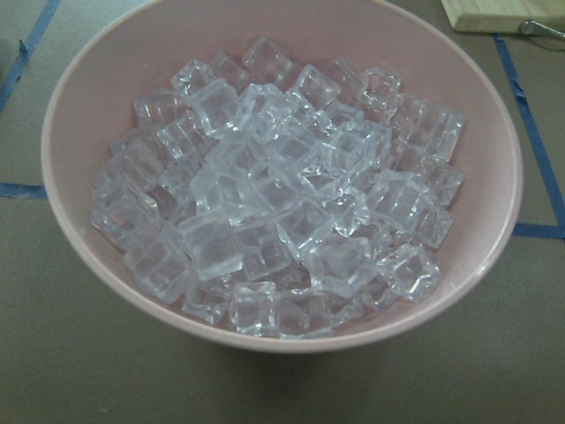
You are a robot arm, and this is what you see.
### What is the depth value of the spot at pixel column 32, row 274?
234 mm.

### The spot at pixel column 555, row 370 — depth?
229 mm.

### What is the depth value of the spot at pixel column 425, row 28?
217 mm.

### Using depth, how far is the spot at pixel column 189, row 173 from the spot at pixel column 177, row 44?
77 mm.

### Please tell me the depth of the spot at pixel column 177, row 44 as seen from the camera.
230 mm.

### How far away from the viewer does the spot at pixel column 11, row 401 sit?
201 mm.

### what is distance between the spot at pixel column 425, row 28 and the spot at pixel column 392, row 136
58 mm.

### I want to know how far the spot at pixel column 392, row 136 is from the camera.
231 mm.

